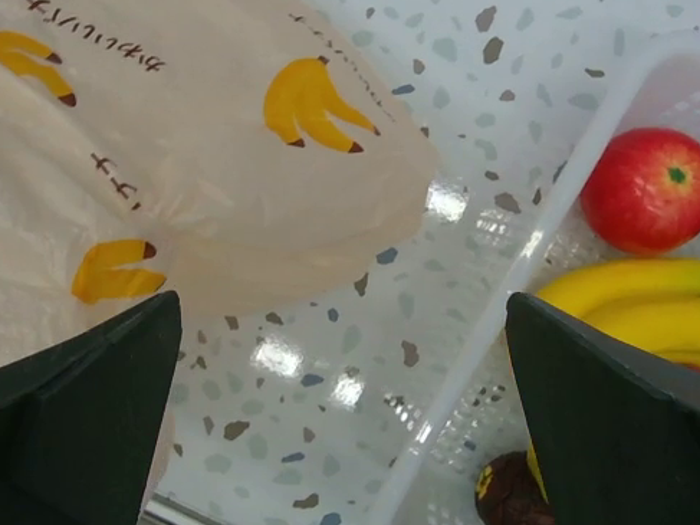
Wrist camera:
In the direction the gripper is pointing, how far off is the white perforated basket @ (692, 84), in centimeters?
19.1 cm
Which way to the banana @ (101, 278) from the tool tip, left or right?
left
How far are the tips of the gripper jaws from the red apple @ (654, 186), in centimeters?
25.6 cm
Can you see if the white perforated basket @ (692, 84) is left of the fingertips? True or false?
false
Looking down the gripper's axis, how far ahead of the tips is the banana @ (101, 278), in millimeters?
25 mm
